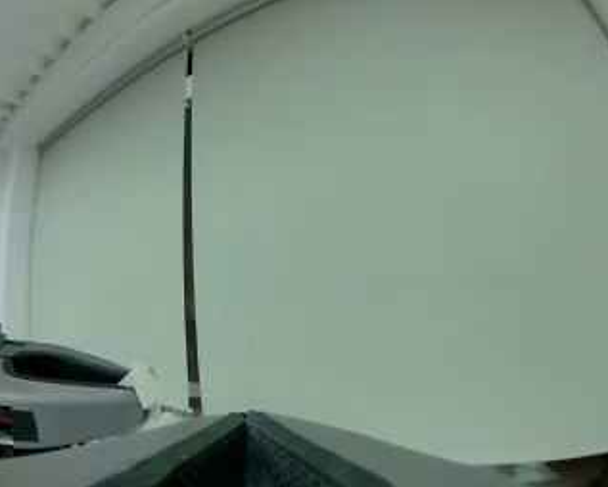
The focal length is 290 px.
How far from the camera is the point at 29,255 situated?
1760mm

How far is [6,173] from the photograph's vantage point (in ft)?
6.067

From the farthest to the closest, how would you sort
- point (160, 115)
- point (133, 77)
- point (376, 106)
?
point (133, 77) > point (160, 115) > point (376, 106)

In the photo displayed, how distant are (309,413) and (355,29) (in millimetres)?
1473

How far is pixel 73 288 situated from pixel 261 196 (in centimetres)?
139.2

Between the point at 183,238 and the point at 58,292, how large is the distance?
1224 mm

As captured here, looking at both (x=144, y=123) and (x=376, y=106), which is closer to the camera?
(x=376, y=106)

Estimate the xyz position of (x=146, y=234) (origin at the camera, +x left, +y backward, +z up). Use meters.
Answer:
(0.756, -1.274, 0.053)

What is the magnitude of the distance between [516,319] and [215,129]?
132.3cm

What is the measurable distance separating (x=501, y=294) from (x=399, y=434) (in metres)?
0.509

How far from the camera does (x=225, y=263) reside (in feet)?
3.591

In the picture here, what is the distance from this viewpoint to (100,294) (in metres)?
1.337

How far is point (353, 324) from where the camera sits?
35.48 inches

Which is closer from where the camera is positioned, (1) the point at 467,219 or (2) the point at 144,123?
(1) the point at 467,219

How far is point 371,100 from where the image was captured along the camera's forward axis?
1016 millimetres

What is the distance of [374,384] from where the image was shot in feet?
2.770

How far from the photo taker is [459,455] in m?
0.714

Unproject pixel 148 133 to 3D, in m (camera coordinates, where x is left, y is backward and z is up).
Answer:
(0.824, -1.400, 0.624)

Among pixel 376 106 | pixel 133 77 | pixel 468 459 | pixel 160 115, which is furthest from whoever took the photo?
pixel 133 77

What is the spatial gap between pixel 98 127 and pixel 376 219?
6.244 feet

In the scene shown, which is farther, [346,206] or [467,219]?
[346,206]

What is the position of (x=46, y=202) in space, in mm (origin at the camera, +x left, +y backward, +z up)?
(2027, -1773, 383)

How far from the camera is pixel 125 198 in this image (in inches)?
54.31
